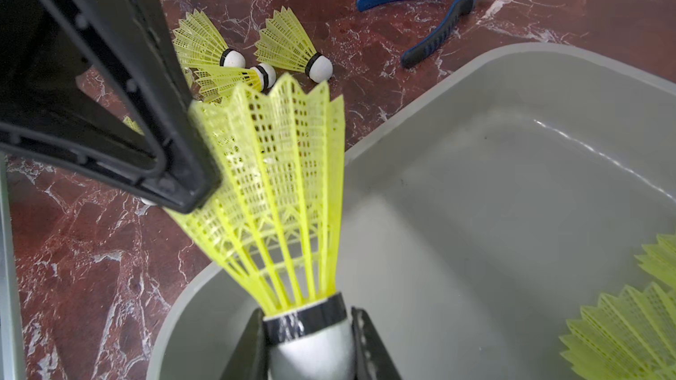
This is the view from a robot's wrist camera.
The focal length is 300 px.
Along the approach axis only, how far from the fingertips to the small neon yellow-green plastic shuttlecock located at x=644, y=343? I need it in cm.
4.3 centimeters from the fingertips.

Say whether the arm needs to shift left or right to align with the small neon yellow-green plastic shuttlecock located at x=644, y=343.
Looks like right.

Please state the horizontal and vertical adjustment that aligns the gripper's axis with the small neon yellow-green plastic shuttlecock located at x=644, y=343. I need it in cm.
You'd move 18.4 centimeters to the right and 7.3 centimeters down.

